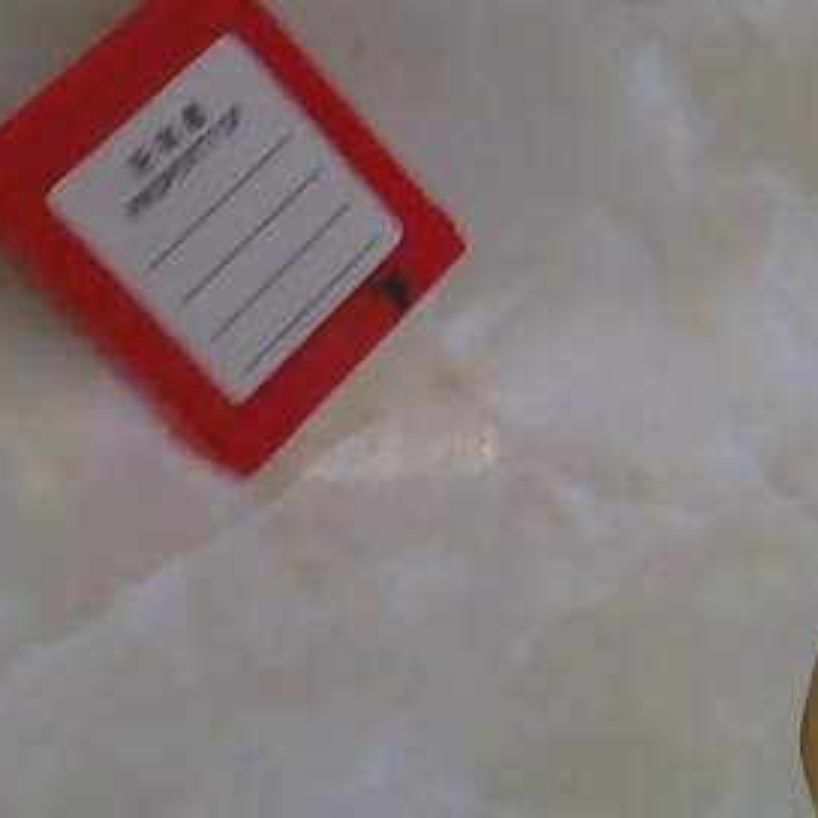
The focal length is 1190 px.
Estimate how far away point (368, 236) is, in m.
0.13
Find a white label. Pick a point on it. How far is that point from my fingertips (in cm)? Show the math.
Where the fingertips would meet: pixel (296, 682), depth ≈ 9.4 cm
White label: pixel (218, 202), depth ≈ 12.7 cm
Forward = object depth - fingertip depth = 12.7 - 9.4 = 3.3 cm
Right of the fingertips ≈ -0.8 cm
Down from the fingertips ≈ -3.9 cm
Straight-line distance = √(forward² + right² + down²) = √(3.3² + (-0.8)² + (-3.9)²) = 5.2 cm
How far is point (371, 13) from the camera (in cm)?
15.6
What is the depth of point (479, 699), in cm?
15.5
